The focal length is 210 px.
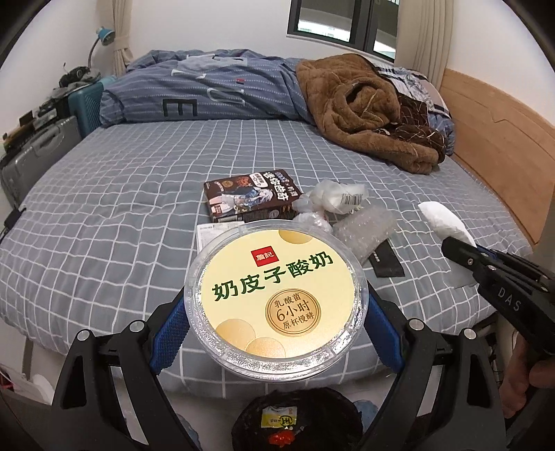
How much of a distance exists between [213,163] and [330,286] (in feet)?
1.534

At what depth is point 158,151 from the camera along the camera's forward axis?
52.9cm

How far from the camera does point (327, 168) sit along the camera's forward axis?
539 millimetres

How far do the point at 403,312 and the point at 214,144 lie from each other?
2.040ft

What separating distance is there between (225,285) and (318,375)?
0.656ft

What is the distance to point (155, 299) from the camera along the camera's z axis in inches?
8.72

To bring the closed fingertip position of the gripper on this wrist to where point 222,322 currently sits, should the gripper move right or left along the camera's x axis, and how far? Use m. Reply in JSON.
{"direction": "left", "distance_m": 0.022}

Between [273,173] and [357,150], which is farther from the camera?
[357,150]

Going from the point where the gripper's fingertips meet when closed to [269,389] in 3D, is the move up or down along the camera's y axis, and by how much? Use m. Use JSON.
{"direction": "down", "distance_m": 0.150}

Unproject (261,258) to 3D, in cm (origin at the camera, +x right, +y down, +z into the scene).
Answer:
(-0.7, 1.5, 10.5)

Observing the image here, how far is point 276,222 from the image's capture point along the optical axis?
0.124 meters

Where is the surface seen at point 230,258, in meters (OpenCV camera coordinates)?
(-0.022, 0.015, 0.104)

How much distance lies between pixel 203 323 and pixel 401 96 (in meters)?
1.198

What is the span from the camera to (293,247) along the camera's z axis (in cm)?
11.1

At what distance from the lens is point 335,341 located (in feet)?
0.249

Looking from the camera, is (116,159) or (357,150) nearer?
(116,159)

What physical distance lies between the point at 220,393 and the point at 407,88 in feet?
4.569

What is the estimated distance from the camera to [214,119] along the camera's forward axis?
771 mm

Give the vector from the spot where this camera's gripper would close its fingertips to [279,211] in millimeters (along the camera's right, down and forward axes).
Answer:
(6, -60, 206)

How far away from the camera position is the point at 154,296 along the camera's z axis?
0.224 metres

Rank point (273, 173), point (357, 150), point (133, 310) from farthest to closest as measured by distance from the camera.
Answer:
point (357, 150)
point (273, 173)
point (133, 310)

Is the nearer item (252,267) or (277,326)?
(277,326)

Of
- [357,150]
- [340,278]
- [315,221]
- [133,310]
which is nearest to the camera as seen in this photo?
[340,278]

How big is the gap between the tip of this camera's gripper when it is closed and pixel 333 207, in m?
0.201

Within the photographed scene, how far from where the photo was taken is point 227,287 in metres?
0.093

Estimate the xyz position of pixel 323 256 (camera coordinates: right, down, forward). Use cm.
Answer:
(2.4, 1.5, 10.6)

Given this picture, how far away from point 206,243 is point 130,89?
892 millimetres
